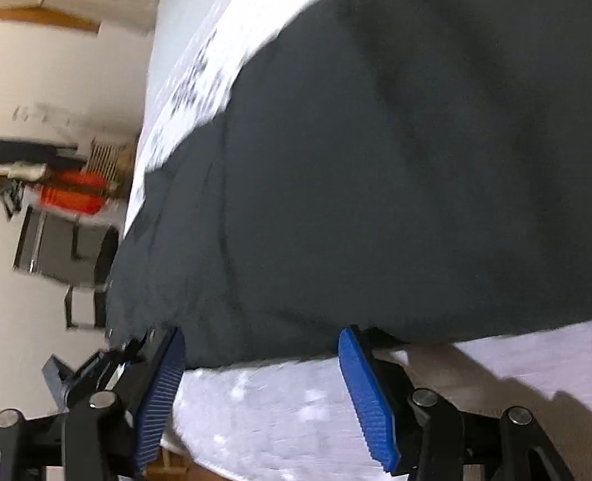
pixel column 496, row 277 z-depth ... 4.0 in.
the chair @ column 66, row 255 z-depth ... 63.9 in.
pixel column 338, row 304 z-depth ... 6.1 in.
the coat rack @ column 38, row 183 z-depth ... 69.1 in.
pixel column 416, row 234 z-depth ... 4.9 in.
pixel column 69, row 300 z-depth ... 58.8 in.
